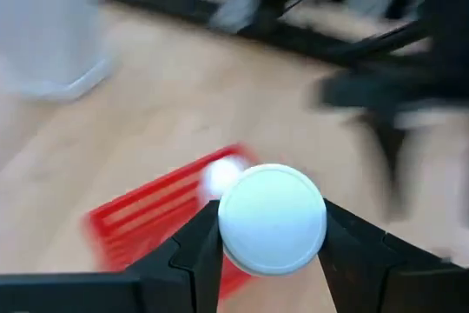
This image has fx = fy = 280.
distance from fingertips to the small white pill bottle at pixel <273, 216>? About 1.9 cm.
